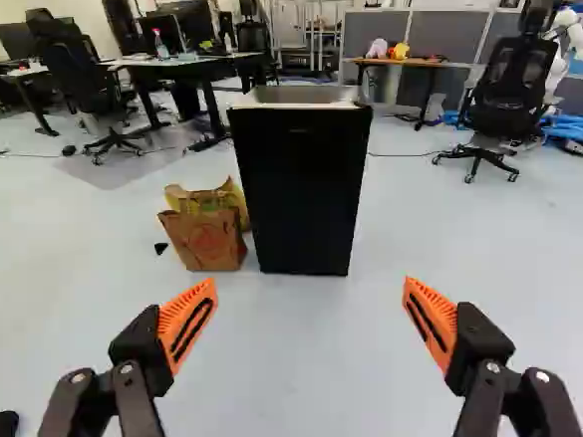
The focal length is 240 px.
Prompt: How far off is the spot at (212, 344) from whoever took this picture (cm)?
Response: 94.6 cm.

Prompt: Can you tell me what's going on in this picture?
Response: A robot with two orange-tipped fingers faces a black box-shaped object and some bags on the pale floor of a room with desks and office chairs.

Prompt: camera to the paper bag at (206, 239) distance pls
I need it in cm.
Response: 119.4 cm.

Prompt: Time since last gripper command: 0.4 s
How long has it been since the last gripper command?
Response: 0.4 s

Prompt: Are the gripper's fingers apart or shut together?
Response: Open

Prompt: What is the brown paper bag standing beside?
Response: It is next to the tall black box-shaped object.

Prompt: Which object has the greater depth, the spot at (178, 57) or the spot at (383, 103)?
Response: The spot at (383, 103).

